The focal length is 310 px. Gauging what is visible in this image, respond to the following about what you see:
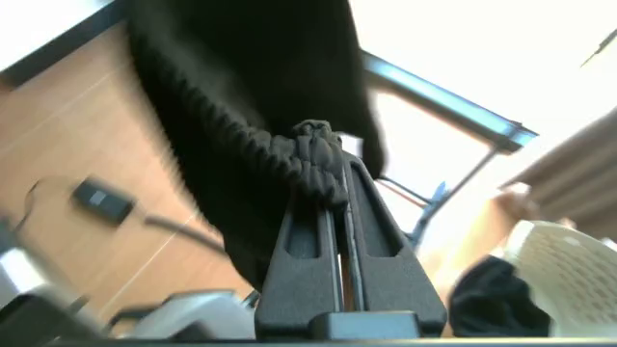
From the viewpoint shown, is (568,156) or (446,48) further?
(446,48)

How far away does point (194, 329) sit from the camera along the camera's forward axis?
0.716 m

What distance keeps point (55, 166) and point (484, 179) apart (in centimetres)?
169.7

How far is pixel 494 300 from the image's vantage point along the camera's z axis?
742mm

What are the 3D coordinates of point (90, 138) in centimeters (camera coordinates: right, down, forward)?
(-89.0, -14.7, 126.5)

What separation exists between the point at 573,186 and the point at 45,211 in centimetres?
182.2

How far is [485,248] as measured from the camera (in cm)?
111.0

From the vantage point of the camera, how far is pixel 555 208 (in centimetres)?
105.7

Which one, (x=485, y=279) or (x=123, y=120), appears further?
(x=123, y=120)

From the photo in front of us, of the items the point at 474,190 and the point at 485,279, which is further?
the point at 474,190

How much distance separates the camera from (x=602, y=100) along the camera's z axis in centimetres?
80.0

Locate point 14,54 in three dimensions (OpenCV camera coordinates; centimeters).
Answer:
(-127.6, -52.4, 134.2)

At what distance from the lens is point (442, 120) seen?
51.96 inches

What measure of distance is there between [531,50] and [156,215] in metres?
1.423

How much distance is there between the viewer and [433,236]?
113.1 cm

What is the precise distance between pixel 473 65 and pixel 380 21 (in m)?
0.422

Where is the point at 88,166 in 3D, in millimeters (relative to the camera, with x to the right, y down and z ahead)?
(-860, -30, 1212)

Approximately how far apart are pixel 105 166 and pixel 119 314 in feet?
1.887

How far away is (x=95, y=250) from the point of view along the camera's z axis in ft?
3.530

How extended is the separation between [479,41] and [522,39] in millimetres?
135

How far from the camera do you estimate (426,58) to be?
130.6 centimetres
